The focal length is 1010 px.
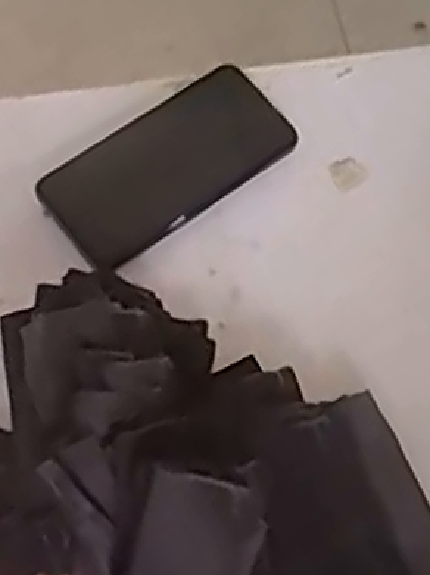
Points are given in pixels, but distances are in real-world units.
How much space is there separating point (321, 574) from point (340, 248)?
216mm

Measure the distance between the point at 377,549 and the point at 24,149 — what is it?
0.34 meters

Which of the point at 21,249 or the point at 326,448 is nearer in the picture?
the point at 326,448

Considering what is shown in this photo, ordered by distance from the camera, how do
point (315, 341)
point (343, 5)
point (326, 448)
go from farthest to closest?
1. point (343, 5)
2. point (315, 341)
3. point (326, 448)

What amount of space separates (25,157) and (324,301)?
22.0 cm

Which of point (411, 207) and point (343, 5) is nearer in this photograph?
point (411, 207)

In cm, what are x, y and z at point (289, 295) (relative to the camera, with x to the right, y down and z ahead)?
(4.8, 0.5, 65.4)

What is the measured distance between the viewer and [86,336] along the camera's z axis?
537 mm

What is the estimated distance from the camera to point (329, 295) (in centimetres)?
65.6

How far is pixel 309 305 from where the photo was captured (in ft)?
2.14

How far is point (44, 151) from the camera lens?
2.210 feet

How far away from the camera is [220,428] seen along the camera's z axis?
0.56 m

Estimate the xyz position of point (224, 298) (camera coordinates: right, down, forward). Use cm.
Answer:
(0.6, 0.7, 64.9)

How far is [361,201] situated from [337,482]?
0.667 feet

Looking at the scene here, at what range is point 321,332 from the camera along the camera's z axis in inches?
25.37

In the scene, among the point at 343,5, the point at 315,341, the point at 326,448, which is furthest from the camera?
the point at 343,5

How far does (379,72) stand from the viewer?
709 millimetres

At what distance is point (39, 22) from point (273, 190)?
120.9 centimetres

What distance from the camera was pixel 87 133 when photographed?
67.7 centimetres

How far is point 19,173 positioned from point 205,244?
132mm

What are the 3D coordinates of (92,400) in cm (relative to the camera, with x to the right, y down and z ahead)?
(-6.5, 5.9, 53.2)

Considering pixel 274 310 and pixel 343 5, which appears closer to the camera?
pixel 274 310

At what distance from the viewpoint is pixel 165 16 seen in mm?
1812
